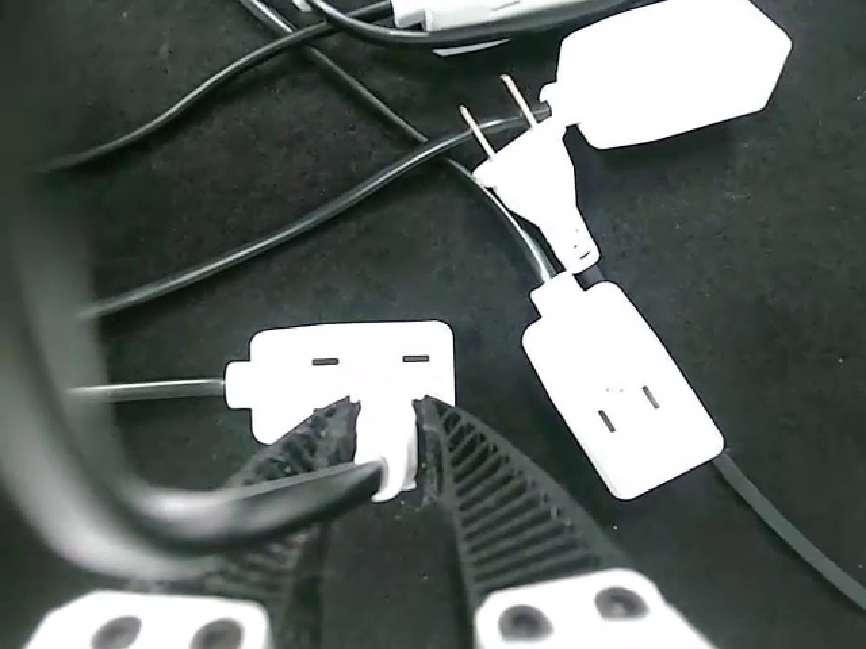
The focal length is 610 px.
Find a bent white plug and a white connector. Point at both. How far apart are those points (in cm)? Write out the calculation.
Bent white plug: pixel (531, 172), depth ≈ 15.5 cm
White connector: pixel (614, 384), depth ≈ 14.9 cm
Offset in the image plane ≈ 5.6 cm
Depth offset = 15.5 - 14.9 = 0.6 cm
Distance = sqrt(offset in the image plane^2 + depth offset^2) = sqrt(5.6^2 + 0.6^2) = 5.6 cm
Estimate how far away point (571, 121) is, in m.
0.156
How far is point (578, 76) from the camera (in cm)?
15.2
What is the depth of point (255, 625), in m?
0.073
